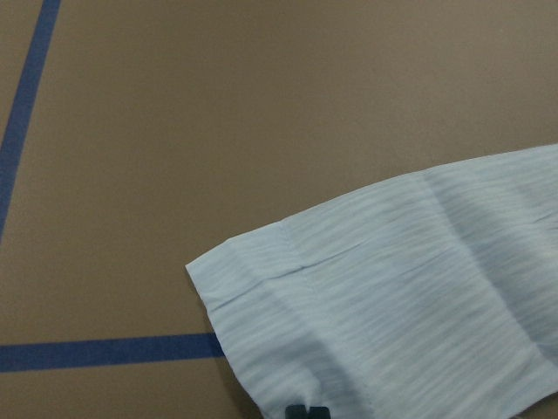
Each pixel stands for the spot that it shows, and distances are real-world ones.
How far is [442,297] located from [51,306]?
17.9 cm

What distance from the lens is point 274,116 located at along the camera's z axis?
241 millimetres

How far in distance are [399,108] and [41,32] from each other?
0.739 ft

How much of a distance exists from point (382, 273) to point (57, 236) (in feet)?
0.506

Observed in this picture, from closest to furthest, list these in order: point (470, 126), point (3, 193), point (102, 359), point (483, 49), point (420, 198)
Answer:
point (102, 359) < point (3, 193) < point (420, 198) < point (470, 126) < point (483, 49)

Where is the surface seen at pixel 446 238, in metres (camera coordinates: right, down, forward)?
(0.091, 0.015, 0.220)

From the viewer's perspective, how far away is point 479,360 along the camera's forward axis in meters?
0.188

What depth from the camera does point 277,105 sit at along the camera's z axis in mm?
246

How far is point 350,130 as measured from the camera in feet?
0.809

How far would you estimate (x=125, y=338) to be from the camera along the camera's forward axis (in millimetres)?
169

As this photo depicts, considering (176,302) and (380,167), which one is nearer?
(176,302)

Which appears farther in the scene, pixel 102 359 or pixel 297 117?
pixel 297 117

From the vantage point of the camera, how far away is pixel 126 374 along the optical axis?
16.2 cm

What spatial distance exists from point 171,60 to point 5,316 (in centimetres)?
16.5

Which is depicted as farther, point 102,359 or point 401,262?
point 401,262

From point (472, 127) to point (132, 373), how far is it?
24.4 centimetres

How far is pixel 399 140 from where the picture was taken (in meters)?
0.249

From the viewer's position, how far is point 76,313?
0.558 feet

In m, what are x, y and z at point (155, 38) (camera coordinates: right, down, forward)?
(-0.078, -0.109, 0.255)

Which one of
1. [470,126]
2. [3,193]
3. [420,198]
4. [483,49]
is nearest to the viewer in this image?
[3,193]

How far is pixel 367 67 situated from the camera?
0.909 ft

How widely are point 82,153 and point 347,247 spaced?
0.143 metres

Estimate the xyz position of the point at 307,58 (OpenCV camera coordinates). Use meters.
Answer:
(0.019, -0.102, 0.270)
